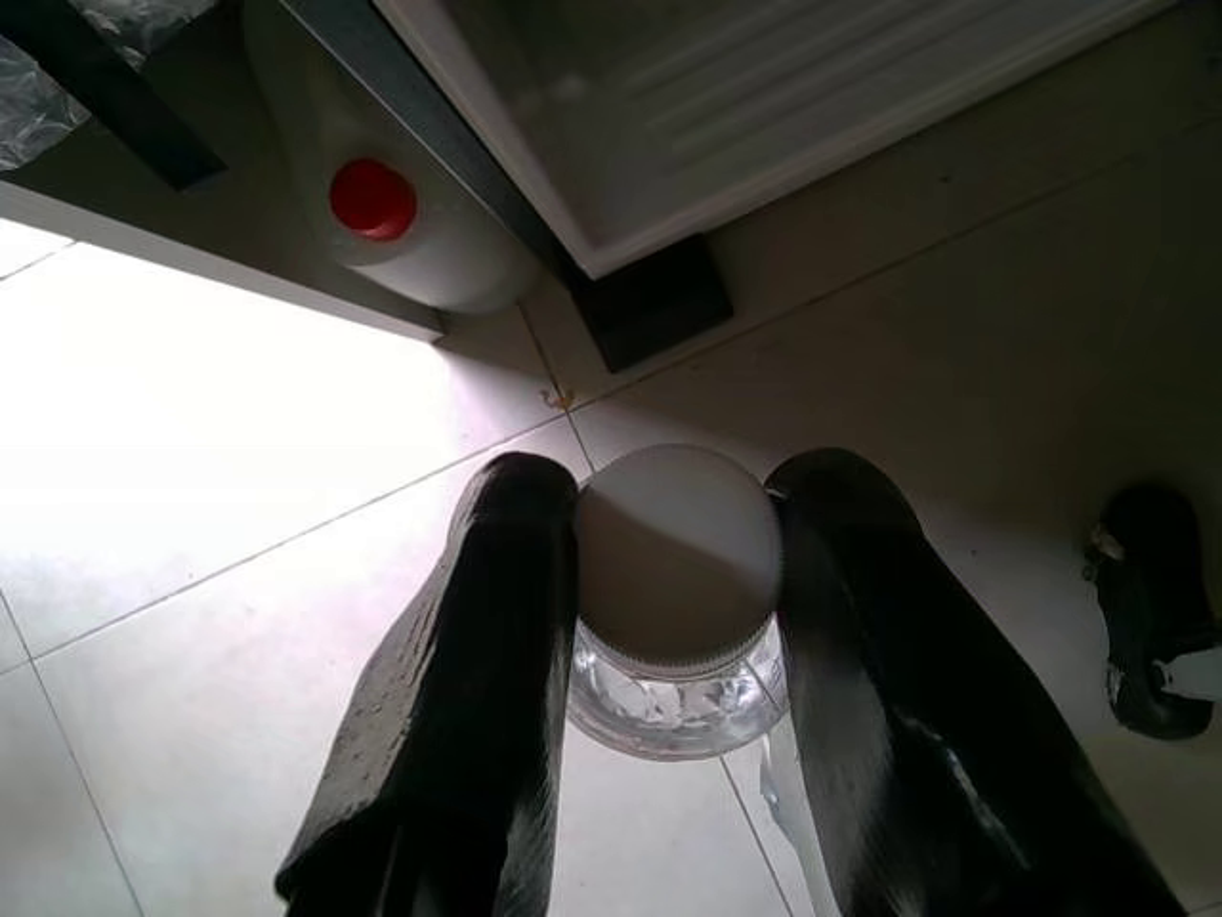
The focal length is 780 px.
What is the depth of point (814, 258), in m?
0.618
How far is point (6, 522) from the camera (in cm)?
74.0
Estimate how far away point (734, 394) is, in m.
0.641
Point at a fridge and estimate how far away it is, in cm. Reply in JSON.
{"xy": [764, 98], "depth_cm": 51.9}
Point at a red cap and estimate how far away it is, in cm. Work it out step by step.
Location: (375, 197)
Opposite edges: (356, 233), (390, 166)
Size in the image = √((390 - 356)² + (233 - 166)²) = 75 px
Physical size ≈ 4.0 cm
Depth = focal length · physical size / size in the image = 780 · 4.0 / 75 = 41.6 cm
